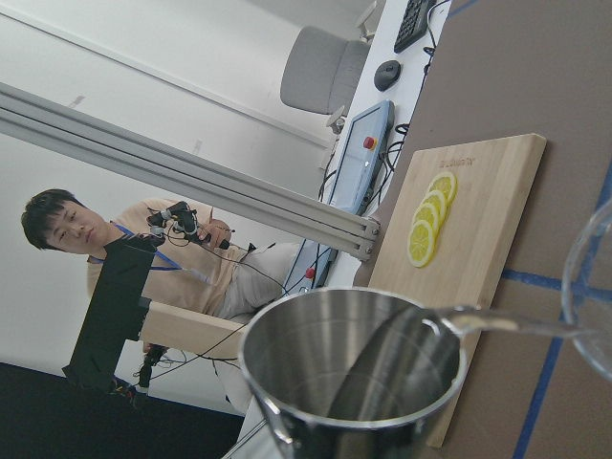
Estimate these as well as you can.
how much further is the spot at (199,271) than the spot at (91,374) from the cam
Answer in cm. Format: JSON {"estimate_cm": 53}
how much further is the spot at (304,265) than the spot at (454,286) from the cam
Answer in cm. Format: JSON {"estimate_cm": 77}
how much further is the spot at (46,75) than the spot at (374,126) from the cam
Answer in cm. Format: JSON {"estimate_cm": 118}
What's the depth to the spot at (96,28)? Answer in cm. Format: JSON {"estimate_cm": 234}
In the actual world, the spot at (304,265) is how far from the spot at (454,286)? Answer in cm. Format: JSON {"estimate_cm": 79}
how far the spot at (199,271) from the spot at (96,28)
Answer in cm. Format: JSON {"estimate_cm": 153}
